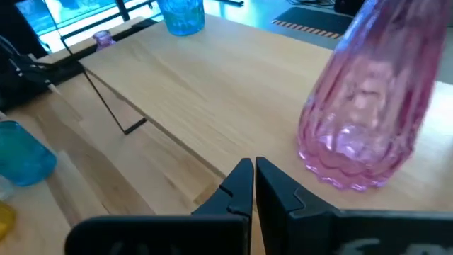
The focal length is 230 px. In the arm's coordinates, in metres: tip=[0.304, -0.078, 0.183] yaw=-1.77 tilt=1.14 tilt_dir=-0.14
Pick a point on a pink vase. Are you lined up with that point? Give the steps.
Pink vase: at (364, 110)
Spot straight below the gripper: (258, 213)
Offset right in the picture ≈ 0.068 m
Offset up in the picture ≈ 0.038 m
Picture right, in the arm's axes = (cos(yaw), sin(yaw)) = (cos(-1.77), sin(-1.77)) = (-0.198, -0.980)
Picture up, in the arm's axes = (-sin(yaw), cos(yaw)) = (0.980, -0.198)
Move = offset right × picture right + offset up × picture up = 0.068 × (-0.198, -0.980) + 0.038 × (0.980, -0.198) = (0.024, -0.074) m
Goal = tip + move = (0.304, -0.078) + (0.024, -0.074) = (0.328, -0.152) m
Distance to move = √(0.024² + (-0.074)²) = 0.078 m
Lined up (within 0.02 m)? 0.078 ≥ 0.02, so no
